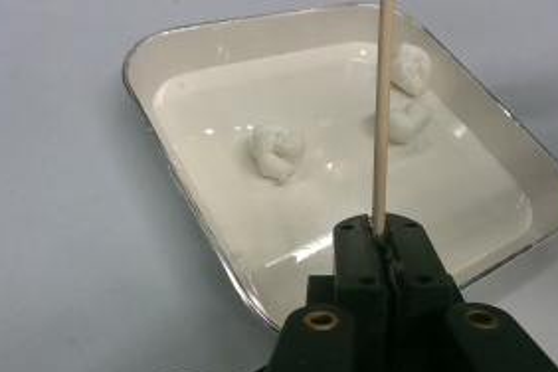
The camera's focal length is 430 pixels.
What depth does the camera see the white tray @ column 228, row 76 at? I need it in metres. 0.195m
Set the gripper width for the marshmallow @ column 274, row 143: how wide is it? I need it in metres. 0.021m
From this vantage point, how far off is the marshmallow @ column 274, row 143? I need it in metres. 0.164m
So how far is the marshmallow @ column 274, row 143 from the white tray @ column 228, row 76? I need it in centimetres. 5.5cm
